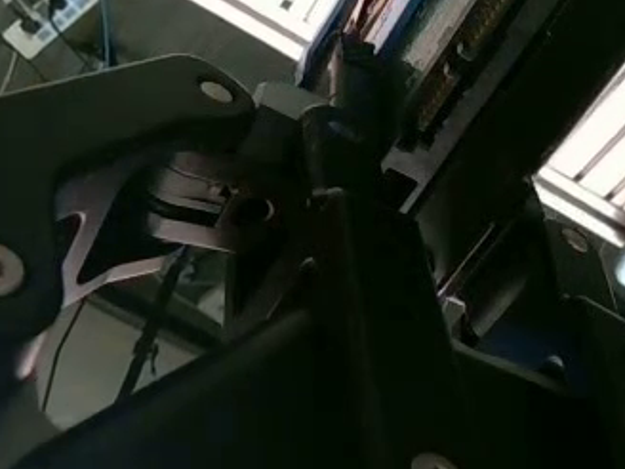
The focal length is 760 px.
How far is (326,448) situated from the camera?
0.07 meters

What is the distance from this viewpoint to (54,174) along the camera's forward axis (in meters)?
0.09

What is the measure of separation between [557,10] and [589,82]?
13 millimetres

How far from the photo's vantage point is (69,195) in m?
0.09

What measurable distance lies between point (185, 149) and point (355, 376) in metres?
0.04

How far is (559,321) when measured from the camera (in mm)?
106

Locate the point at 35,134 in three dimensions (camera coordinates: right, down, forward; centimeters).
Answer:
(-3.2, -1.2, 8.9)

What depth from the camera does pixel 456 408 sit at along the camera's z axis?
0.246ft

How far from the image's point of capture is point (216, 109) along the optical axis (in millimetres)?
107

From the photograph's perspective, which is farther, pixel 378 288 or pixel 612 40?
pixel 612 40

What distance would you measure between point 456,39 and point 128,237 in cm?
5.9

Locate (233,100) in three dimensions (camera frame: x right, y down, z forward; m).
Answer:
(-0.011, -0.020, 0.111)

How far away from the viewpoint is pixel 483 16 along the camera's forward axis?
0.11 meters

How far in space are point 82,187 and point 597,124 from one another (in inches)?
25.62

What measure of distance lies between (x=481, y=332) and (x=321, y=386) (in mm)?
54

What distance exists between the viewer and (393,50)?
0.15 meters

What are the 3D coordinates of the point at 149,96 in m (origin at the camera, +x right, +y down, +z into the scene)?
(-0.022, -0.019, 0.103)

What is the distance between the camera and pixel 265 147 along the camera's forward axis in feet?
0.38

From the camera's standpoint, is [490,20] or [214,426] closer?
[214,426]

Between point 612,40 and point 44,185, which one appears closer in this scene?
point 44,185

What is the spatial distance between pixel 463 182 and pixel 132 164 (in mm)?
57
